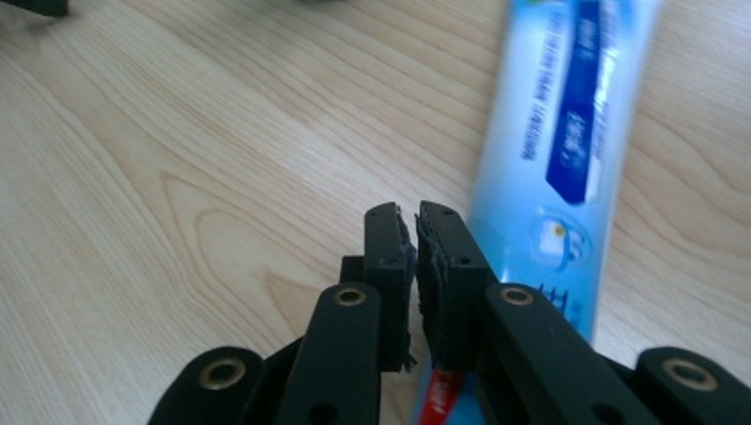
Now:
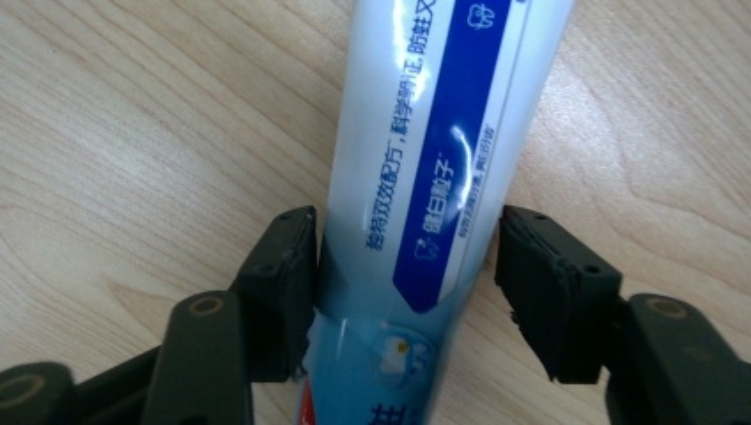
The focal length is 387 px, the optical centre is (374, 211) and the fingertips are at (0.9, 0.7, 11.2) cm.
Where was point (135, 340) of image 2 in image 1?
[270, 332]
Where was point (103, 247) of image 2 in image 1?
[274, 241]
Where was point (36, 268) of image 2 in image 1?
[211, 259]
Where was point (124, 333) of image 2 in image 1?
[261, 326]
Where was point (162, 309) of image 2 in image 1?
[305, 298]
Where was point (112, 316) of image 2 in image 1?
[256, 306]
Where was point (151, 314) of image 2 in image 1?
[294, 304]
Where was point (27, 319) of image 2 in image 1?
[180, 309]
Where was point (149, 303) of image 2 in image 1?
[295, 293]
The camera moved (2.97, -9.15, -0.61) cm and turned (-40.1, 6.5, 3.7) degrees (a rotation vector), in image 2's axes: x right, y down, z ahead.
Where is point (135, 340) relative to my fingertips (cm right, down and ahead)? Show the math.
Same point in image 1: (270, 332)
Lens distortion: small
With the camera's turn undone = (270, 332) rotated by (40.1, -6.5, -3.7) degrees = (215, 57)
Disparity in y = 57 − 340 = -283 px
Pixels from centre = 57 − 211 = -154 px
Depth = (focal length × move down − pixels from centre × move ahead) ÷ disparity = (387 × (-9.15) − (-154) × (-0.61)) ÷ (-283) = (-3541.05 − 93.94) ÷ (-283) = -3634.99 ÷ (-283) = 12.8 cm
Right of the camera = (x − centre x) × depth ÷ focal length = (135 − 374) × 12.8 ÷ 387 = -7.9 cm
Down from the camera = (y − centre y) × depth ÷ focal length = (340 − 211) × 12.8 ÷ 387 = 4.3 cm
Offset = (right, down, depth) − fingertips = (-7.9, 4.3, 12.8) − (0.9, 0.7, 11.2) = (-8.8, 3.6, 1.6) cm
If I closed now, would that point be between the fingertips? no
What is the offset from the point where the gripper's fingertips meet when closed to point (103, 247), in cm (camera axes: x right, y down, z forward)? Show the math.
Same point in image 1: (274, 241)
Lens distortion: small
With the camera's turn undone = (274, 241) rotated by (40.1, -6.5, -3.7) degrees = (187, -61)
Disparity in y = -61 − 247 = -308 px
Pixels from centre = -61 − 211 = -272 px
Depth = (focal length × move down − pixels from centre × move ahead) ÷ disparity = (387 × (-9.15) − (-272) × (-0.61)) ÷ (-308) = (-3541.05 − 165.92) ÷ (-308) = -3706.97 ÷ (-308) = 12.0 cm
Right of the camera = (x − centre x) × depth ÷ focal length = (103 − 374) × 12.0 ÷ 387 = -8.4 cm
Down from the camera = (y − centre y) × depth ÷ focal length = (247 − 211) × 12.0 ÷ 387 = 1.1 cm
Offset = (right, down, depth) − fingertips = (-8.4, 1.1, 12.0) − (0.9, 0.7, 11.2) = (-9.3, 0.4, 0.8) cm
If I closed now, would that point be between the fingertips? no
